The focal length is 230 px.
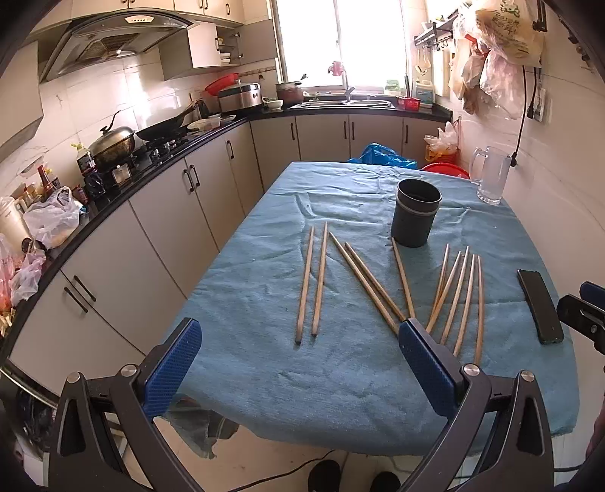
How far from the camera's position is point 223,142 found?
127.8 centimetres

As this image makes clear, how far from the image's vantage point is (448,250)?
37.7cm

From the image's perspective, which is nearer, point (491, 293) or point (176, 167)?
point (491, 293)

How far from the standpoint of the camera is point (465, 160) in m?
1.001

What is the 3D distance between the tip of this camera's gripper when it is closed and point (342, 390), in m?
0.162

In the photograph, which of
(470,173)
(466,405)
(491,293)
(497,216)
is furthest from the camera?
(470,173)

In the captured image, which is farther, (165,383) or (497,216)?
(497,216)

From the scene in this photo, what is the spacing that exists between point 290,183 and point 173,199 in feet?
2.223

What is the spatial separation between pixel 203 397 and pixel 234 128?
60.79 inches

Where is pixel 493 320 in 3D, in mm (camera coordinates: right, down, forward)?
(297, 105, 255)

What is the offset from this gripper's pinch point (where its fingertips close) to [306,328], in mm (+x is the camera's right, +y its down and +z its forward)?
(8, 66, 168)

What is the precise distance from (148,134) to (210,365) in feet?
4.448

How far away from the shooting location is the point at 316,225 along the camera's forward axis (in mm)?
465

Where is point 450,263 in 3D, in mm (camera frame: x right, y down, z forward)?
(269, 19, 355)

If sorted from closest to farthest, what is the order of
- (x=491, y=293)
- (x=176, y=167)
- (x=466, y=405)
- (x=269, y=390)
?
(x=466, y=405), (x=269, y=390), (x=491, y=293), (x=176, y=167)

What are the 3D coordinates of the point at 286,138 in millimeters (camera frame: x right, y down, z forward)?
(-107, -834, 1564)

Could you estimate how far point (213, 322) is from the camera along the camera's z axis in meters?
0.313

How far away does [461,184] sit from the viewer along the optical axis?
0.568 m

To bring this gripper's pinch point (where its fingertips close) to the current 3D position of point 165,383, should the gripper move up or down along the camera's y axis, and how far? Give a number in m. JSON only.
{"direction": "down", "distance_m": 0.017}

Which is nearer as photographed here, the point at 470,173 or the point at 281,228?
the point at 281,228

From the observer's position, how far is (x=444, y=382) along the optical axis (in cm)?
6.3

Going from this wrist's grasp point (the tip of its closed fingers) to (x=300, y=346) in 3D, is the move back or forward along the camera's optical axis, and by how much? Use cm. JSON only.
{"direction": "forward", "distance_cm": 14.8}

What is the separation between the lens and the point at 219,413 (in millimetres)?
225

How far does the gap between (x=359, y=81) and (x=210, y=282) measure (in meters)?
2.094

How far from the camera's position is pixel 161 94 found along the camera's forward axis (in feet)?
3.881

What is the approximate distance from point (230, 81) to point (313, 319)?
201.7cm

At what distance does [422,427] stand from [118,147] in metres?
1.324
